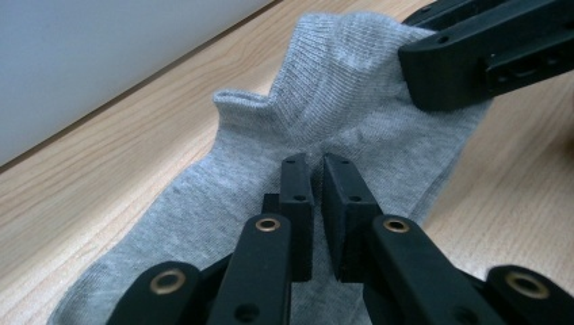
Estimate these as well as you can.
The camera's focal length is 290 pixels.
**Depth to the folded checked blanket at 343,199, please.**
can't see any folded checked blanket

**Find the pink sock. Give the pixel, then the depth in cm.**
pink sock not found

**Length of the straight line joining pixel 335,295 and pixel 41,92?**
12.8 cm

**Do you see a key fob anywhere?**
no

